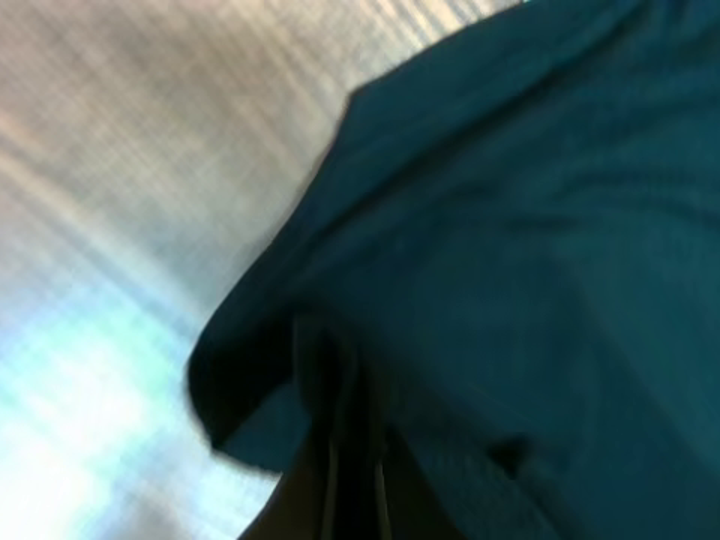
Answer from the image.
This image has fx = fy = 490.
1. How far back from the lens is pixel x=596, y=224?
8.0 inches.
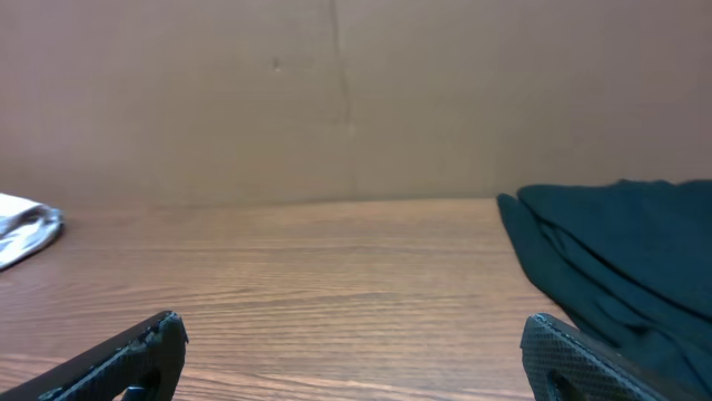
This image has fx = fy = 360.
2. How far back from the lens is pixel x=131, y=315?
16.6 inches.
